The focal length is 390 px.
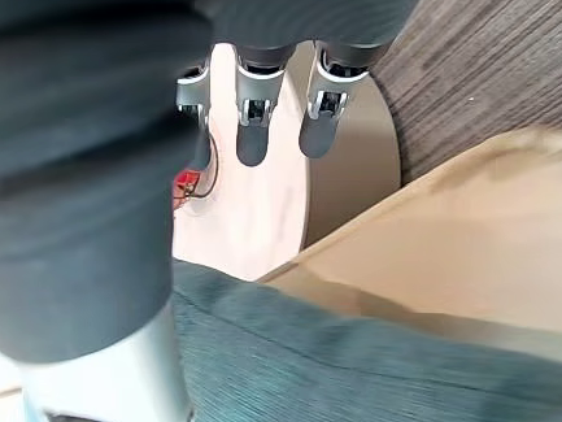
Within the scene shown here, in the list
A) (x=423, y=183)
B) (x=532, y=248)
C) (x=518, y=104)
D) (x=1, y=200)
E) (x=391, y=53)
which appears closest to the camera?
(x=1, y=200)

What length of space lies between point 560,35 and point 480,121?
0.126 m

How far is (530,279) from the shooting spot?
0.640 ft

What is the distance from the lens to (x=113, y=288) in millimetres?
60

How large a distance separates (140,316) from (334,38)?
0.071m

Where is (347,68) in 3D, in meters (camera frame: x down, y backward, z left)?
(-0.049, -0.137, -0.022)

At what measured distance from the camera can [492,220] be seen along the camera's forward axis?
0.721 feet

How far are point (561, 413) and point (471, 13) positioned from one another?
568 millimetres

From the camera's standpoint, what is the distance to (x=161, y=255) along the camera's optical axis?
0.066 metres

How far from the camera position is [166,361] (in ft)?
0.236

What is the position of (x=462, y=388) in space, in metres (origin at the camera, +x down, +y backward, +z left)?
(0.064, -0.155, -0.065)

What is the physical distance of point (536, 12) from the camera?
51.8cm

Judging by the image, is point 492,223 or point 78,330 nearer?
point 78,330

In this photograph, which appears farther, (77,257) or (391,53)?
(391,53)

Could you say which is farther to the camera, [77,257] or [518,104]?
[518,104]

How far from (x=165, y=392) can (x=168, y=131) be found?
0.047 metres

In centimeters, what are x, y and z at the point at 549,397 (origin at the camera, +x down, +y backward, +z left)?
(6.3, -14.8, -8.9)

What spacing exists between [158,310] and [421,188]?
209 millimetres

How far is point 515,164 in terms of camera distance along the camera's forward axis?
0.760ft

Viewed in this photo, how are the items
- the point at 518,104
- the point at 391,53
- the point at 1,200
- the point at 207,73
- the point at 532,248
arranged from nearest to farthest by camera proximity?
the point at 1,200
the point at 207,73
the point at 532,248
the point at 518,104
the point at 391,53

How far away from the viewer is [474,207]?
0.748 feet

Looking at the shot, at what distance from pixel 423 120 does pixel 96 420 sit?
2.145 ft

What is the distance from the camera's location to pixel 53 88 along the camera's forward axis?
1.78 inches
